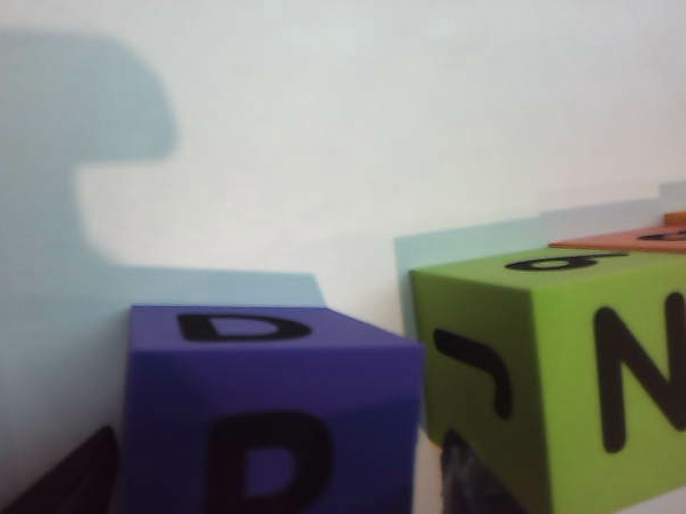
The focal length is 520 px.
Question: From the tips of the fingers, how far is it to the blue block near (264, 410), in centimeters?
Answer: About 1.5 centimeters from the blue block near (264, 410).

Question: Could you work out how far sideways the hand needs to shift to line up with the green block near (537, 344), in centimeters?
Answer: Estimate: 5.0 centimeters to the right.

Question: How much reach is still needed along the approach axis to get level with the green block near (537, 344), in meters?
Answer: About 0.016 meters, forward only.

